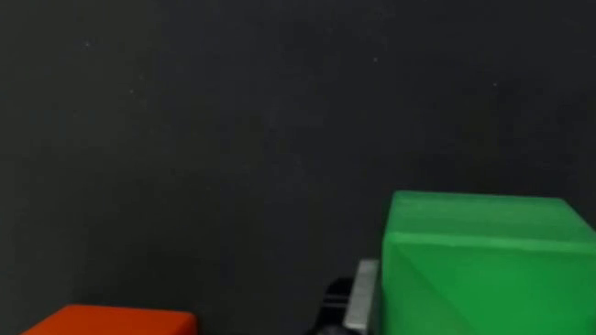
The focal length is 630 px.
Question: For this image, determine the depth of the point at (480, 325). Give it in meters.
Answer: approx. 0.136 m

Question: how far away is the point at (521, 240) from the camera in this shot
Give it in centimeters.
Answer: approx. 13.3 cm

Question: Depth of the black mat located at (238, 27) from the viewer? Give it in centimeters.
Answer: approx. 21.1 cm

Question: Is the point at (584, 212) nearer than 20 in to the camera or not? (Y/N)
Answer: Y

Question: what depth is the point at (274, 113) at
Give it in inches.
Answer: approx. 8.4 in

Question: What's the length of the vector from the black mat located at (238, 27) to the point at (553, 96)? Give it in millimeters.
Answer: approx. 103 mm

